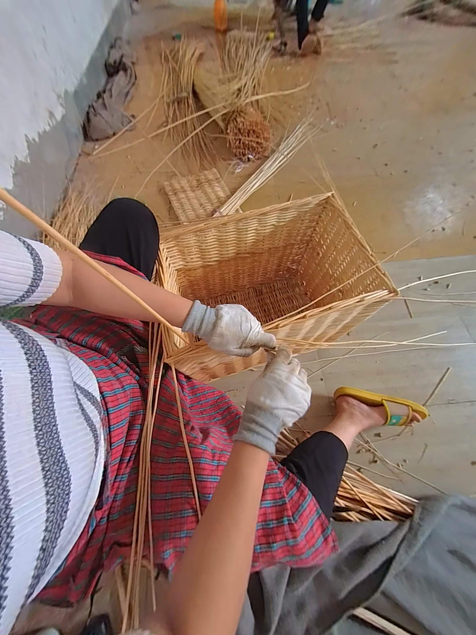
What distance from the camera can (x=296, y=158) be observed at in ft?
4.222

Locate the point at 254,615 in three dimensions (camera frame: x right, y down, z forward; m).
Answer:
(0.035, 0.620, 0.441)

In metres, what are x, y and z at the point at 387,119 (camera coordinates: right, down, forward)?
(0.970, -1.283, 1.377)

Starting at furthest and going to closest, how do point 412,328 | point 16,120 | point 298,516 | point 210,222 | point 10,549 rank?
point 16,120
point 412,328
point 210,222
point 298,516
point 10,549

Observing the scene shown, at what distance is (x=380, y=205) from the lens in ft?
3.596

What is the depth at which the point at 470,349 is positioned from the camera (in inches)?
30.19

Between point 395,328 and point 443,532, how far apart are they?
0.585 metres

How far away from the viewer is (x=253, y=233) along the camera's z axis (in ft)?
2.116

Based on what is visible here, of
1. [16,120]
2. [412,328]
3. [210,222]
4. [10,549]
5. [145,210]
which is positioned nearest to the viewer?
[10,549]

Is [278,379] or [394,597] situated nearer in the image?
[278,379]

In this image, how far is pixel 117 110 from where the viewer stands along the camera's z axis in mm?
1427

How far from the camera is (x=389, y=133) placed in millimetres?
1316

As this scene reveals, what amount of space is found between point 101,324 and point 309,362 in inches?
26.20

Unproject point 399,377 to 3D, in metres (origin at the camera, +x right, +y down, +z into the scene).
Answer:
(0.578, 0.215, 0.758)

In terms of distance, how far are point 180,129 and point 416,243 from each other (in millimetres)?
1545

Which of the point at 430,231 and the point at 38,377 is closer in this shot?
the point at 38,377

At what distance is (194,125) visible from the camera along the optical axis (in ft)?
4.550

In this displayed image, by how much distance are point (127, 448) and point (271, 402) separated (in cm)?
25.5

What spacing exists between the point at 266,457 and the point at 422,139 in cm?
185.5

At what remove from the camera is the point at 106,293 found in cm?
32.1

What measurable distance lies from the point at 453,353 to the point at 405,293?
0.895 ft

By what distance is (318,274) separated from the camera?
77.7cm
